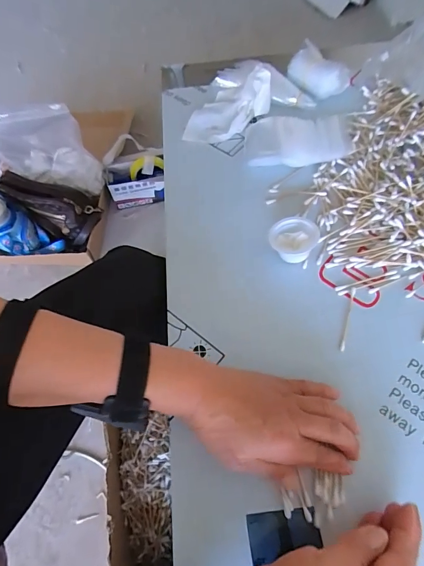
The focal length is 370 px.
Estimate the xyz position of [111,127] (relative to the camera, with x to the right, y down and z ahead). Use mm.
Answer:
(-322, -500, 1177)

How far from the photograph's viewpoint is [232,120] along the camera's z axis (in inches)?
20.58

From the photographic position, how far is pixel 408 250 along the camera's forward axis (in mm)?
406

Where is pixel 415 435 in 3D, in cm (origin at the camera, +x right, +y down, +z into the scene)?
(18.8, 14.1, 33.8)

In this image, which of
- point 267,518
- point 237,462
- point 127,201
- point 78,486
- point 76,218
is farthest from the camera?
point 127,201

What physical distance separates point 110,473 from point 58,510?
14.9 centimetres

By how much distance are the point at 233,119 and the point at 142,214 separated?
594 millimetres

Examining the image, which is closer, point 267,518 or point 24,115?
point 267,518

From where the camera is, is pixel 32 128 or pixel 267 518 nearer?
pixel 267 518

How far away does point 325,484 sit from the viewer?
1.059 feet

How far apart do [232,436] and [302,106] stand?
1.509 ft

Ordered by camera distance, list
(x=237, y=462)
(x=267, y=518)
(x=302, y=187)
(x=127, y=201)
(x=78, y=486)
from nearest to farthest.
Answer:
1. (x=237, y=462)
2. (x=267, y=518)
3. (x=302, y=187)
4. (x=78, y=486)
5. (x=127, y=201)

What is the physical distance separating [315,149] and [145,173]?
0.580 metres

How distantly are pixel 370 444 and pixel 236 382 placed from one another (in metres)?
0.141

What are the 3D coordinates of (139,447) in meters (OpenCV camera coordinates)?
(-0.137, 0.309, 0.688)

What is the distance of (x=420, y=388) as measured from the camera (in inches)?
14.01

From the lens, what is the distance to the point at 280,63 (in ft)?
1.968

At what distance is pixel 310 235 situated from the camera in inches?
16.28

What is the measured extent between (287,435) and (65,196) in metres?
0.788

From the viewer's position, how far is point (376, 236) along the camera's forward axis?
1.407 feet

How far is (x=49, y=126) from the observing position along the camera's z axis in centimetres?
79.9

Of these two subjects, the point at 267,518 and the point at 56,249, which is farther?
the point at 56,249

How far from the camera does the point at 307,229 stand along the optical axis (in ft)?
1.360
